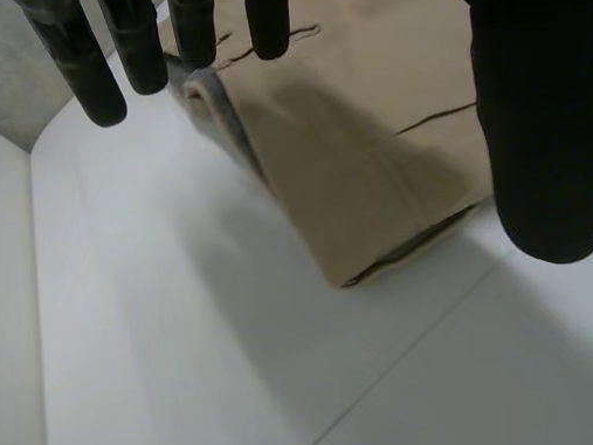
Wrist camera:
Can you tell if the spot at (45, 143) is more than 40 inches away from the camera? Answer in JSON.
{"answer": false}
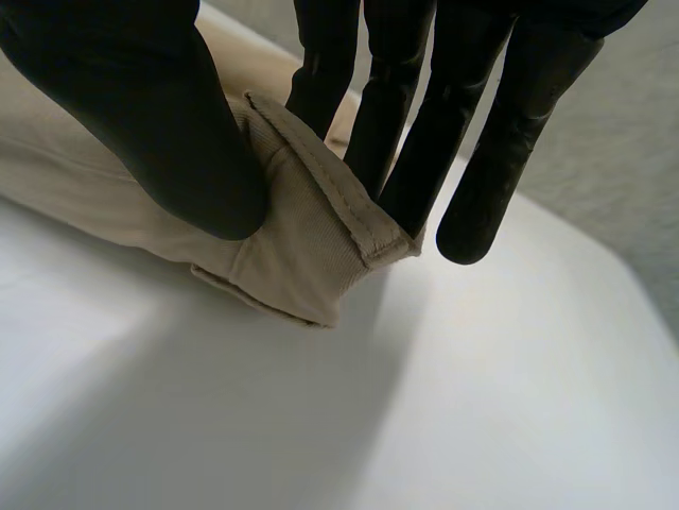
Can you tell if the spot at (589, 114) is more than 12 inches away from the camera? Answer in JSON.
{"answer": true}
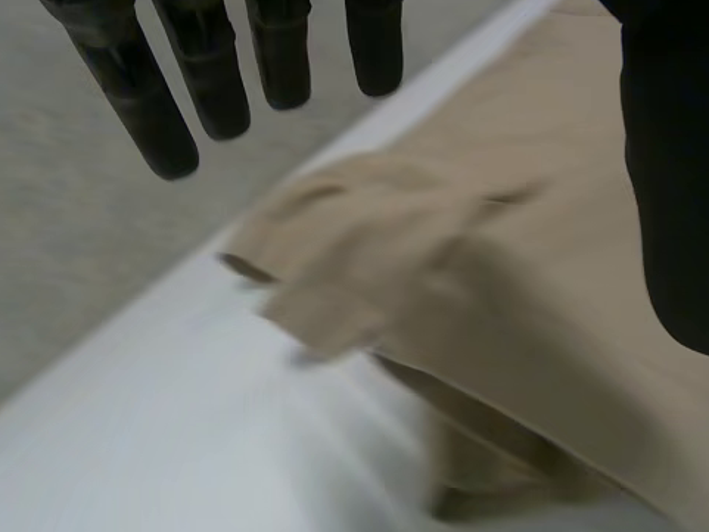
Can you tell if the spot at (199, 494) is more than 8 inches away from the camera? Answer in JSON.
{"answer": true}
